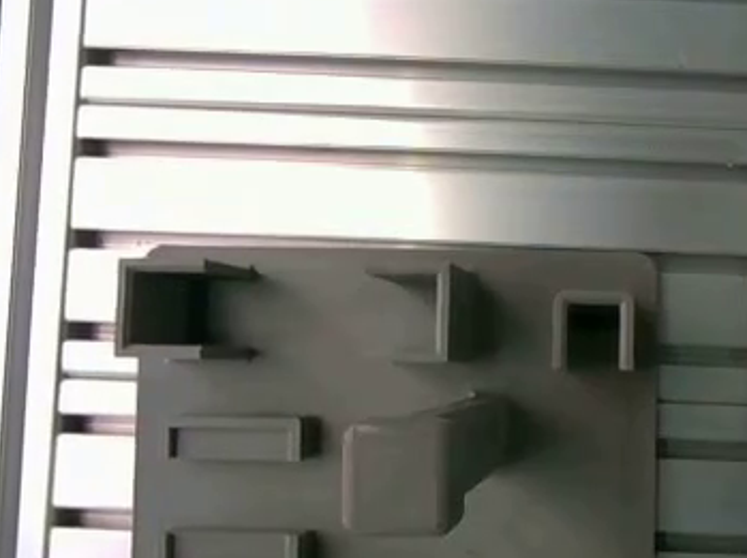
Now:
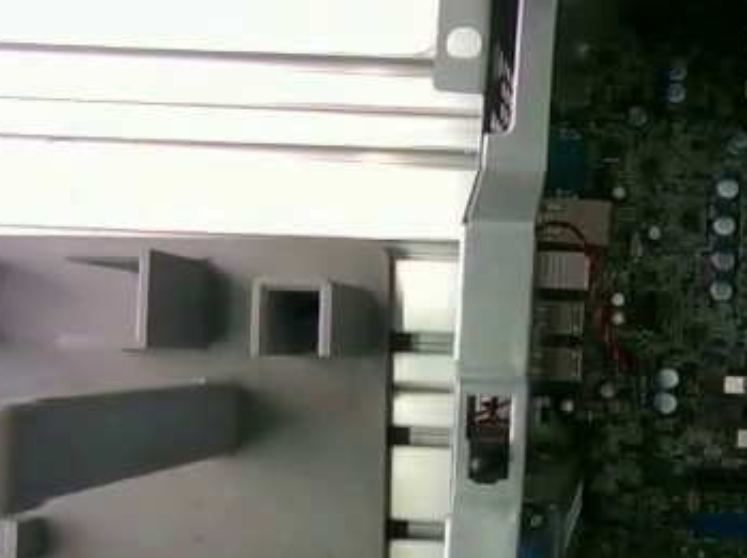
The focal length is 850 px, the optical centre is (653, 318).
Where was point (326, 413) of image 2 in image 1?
[597, 426]
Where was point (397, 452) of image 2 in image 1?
[663, 464]
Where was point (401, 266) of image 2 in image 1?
[668, 278]
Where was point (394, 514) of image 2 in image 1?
[660, 526]
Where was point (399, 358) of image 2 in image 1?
[664, 370]
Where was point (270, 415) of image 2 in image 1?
[542, 429]
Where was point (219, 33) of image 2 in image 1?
[480, 44]
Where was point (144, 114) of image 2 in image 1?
[406, 126]
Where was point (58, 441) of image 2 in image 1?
[459, 460]
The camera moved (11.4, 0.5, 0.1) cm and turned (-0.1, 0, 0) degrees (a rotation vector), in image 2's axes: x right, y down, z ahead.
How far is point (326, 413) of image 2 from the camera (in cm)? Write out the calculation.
In image 1: (597, 426)
Lens distortion: small
With the camera's turn undone = (597, 426) rotated by (0.1, 0, 0) degrees = (597, 424)
Disparity in x = 597 - 326 = 271 px
Pixels from centre = 597 - 653 = -56 px
Depth = (focal length * move right - pixels from centre * move ahead) / disparity = (850 * 11.4 - (-56) * 0.1) / 271 = (9690 - (-5.6)) / 271 = 9695.6 / 271 = 35.8 cm
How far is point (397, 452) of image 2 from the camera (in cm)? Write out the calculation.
In image 1: (663, 464)
Lens distortion: small
With the camera's turn undone = (663, 464) rotated by (0.1, 0, 0) degrees = (663, 462)
Disparity in x = 663 - 397 = 266 px
Pixels from centre = 663 - 653 = 10 px
Depth = (focal length * move right - pixels from centre * move ahead) / disparity = (850 * 11.4 - 10 * 0.1) / 266 = (9690 - 1) / 266 = 9689 / 266 = 36.4 cm
